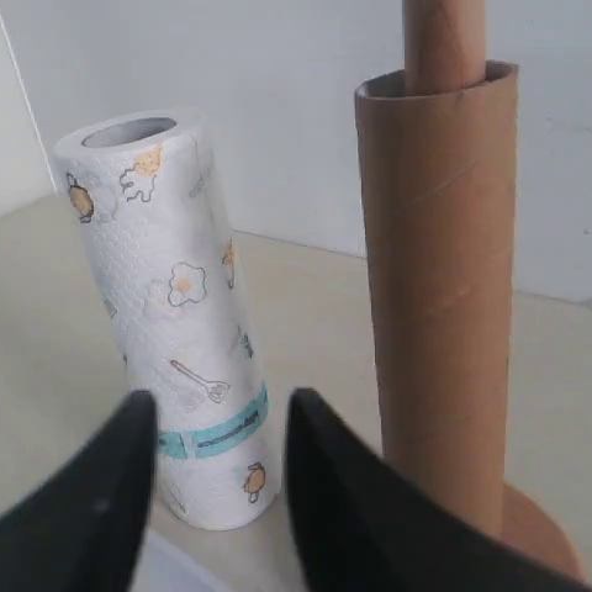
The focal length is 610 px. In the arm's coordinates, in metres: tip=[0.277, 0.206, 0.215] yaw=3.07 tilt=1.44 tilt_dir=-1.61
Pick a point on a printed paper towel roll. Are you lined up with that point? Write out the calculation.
Printed paper towel roll: at (138, 172)
Going straight down, the gripper lands: below the image
Error right in the image ≈ -0.041 m
Error up in the image ≈ 0.186 m
Image right, in the arm's axes = (cos(yaw), sin(yaw)) = (cos(3.07), sin(3.07)) = (-0.997, 0.072)
Image up, in the arm's axes = (-sin(yaw), cos(yaw)) = (-0.072, -0.997)
Move = error right × image right + error up × image up = -0.041 × (-0.997, 0.072) + 0.186 × (-0.072, -0.997) = (0.027, -0.188) m
Goal = tip + move = (0.277, 0.206) + (0.027, -0.188) = (0.304, 0.018) m
Length of the move = √(0.027² + (-0.188)²) = 0.190 m
Lined up (within 0.02 m)? 0.190 ≥ 0.02, so no
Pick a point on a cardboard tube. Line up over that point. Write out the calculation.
Cardboard tube: at (438, 153)
Going straight down, the gripper lands: below the image
Error right in the image ≈ 0.070 m
Error up in the image ≈ 0.094 m
Image right, in the arm's axes = (cos(yaw), sin(yaw)) = (cos(3.07), sin(3.07)) = (-0.997, 0.072)
Image up, in the arm's axes = (-sin(yaw), cos(yaw)) = (-0.072, -0.997)
Move = error right × image right + error up × image up = 0.070 × (-0.997, 0.072) + 0.094 × (-0.072, -0.997) = (-0.077, -0.089) m
Goal = tip + move = (0.277, 0.206) + (-0.077, -0.089) = (0.200, 0.117) m
Length of the move = √((-0.077)² + (-0.089)²) = 0.118 m
Lined up before moving (within 0.02 m)? 0.118 ≥ 0.02, so no
